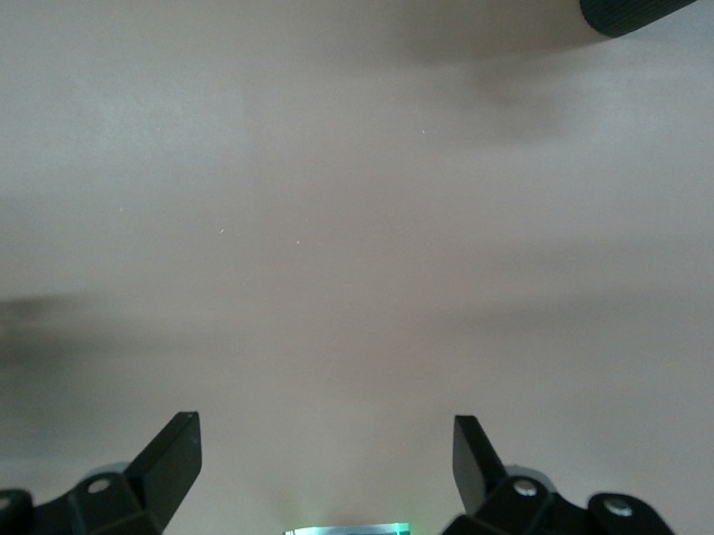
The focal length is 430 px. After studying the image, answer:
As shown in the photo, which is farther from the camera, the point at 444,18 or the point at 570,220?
the point at 570,220

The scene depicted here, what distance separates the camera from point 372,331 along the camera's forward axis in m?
0.587

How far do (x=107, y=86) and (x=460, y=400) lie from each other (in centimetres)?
61.1

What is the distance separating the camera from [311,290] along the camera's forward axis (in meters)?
0.574

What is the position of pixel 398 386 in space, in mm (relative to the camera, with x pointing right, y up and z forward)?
(55, -164, 605)

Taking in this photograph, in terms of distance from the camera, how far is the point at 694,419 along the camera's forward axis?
0.614 metres

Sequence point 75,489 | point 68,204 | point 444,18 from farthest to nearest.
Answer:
1. point 68,204
2. point 444,18
3. point 75,489

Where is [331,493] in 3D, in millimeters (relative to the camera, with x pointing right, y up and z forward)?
(-42, -337, 645)

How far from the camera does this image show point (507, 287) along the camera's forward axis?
1.877 feet

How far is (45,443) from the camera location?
62.8 cm

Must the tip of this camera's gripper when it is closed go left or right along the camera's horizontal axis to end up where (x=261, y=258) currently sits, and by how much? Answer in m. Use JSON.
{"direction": "left", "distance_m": 0.117}

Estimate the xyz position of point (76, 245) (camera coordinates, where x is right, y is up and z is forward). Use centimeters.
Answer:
(-37.1, 3.1, 56.1)

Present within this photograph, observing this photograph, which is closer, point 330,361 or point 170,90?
point 170,90

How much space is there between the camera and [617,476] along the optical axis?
63.6 centimetres

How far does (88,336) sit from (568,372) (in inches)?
26.27

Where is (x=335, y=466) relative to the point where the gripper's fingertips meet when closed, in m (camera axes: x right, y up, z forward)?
(-0.025, -0.232, 0.471)

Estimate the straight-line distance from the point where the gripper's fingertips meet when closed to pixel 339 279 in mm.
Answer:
409

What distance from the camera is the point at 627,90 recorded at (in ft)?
1.695

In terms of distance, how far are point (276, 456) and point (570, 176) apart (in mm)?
559

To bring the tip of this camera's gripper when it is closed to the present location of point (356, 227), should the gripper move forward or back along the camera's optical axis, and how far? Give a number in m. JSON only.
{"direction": "forward", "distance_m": 0.391}

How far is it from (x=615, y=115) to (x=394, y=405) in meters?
0.472

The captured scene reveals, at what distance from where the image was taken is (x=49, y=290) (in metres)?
0.575

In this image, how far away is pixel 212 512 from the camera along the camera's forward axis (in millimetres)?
655

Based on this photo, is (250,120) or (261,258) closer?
(250,120)

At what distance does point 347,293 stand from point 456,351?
0.561 ft

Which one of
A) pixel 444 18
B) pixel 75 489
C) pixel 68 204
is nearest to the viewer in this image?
pixel 75 489

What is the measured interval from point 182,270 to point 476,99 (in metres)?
0.431
